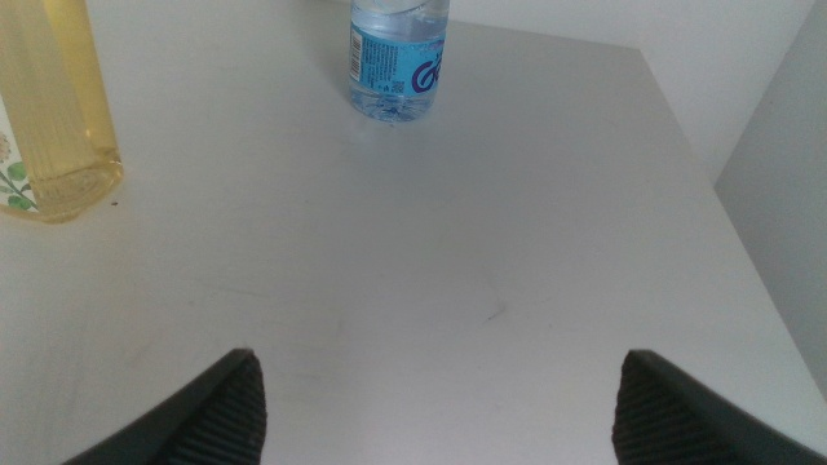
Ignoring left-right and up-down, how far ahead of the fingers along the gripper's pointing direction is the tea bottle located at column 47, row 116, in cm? approx. 18.0 cm
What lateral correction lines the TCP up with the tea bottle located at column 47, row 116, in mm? left by 182 mm
